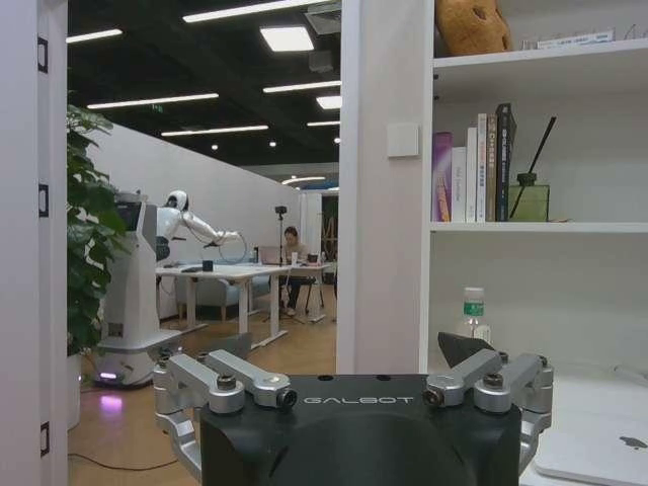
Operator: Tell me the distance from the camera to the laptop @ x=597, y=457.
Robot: 54.0 centimetres.
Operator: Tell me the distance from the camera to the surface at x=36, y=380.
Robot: 140.3 centimetres.
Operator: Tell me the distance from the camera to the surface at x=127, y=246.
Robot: 260.8 centimetres.
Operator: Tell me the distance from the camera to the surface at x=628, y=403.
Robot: 75.5 centimetres.
